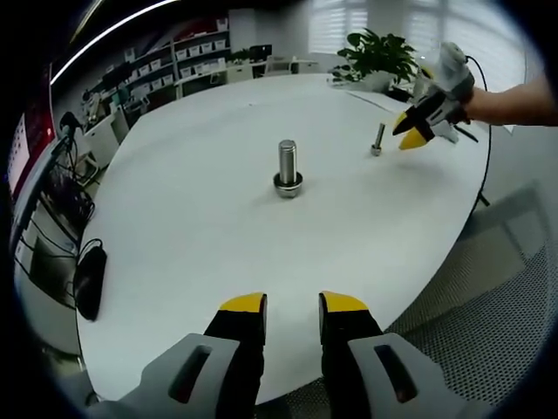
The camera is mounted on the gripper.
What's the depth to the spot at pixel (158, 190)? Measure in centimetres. 25 cm or so.
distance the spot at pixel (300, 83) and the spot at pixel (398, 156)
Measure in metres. 0.68 m
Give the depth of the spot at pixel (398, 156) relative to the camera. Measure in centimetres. I'd say 30 cm.
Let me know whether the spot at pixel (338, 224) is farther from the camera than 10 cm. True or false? True.
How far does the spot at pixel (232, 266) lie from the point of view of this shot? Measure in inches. Looks like 7 in.
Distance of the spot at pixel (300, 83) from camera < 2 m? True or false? True.
